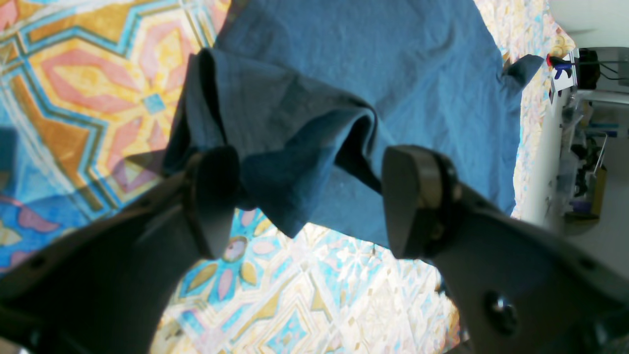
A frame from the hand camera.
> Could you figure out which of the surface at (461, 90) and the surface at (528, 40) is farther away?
the surface at (528, 40)
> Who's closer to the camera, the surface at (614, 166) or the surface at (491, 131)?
the surface at (491, 131)
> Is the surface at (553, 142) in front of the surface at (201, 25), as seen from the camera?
no
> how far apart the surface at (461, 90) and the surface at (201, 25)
roughly 0.325 metres
